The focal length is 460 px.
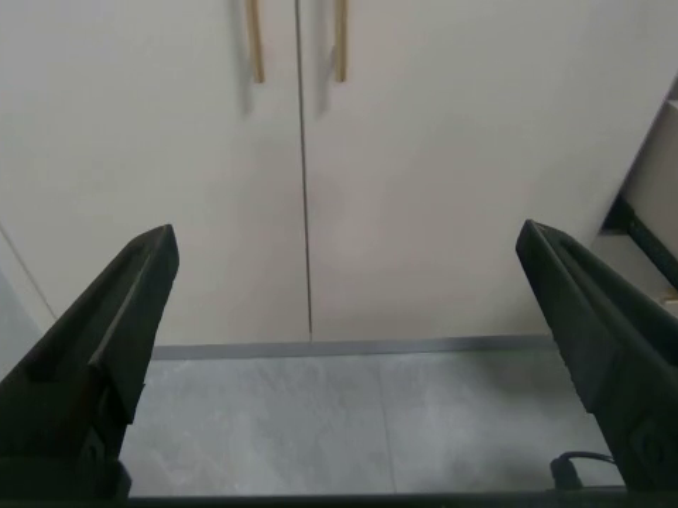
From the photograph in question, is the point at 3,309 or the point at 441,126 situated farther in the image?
the point at 3,309

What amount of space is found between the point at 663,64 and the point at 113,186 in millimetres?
634

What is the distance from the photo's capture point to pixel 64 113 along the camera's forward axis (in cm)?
49.4

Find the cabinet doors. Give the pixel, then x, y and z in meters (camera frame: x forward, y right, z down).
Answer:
(432,168), at (0.569, 0.112, -0.104)

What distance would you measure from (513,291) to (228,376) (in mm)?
522

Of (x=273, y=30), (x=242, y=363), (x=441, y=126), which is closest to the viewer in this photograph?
(x=273, y=30)

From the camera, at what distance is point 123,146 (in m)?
0.523

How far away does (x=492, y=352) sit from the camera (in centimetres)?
90.3

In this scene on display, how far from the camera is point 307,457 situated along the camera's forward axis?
752mm

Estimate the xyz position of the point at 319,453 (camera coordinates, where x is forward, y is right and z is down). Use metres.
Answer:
(0.757, -0.033, 0.331)

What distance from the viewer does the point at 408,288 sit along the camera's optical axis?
71.2 cm

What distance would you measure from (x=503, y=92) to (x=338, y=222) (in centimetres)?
24.8

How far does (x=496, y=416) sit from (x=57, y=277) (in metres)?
0.746

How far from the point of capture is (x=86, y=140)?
1.695ft

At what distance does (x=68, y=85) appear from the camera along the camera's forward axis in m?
0.474

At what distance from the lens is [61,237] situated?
60.6cm

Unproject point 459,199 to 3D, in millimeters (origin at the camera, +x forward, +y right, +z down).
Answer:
(603, 153, -70)

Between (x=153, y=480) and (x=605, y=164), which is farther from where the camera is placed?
(x=153, y=480)
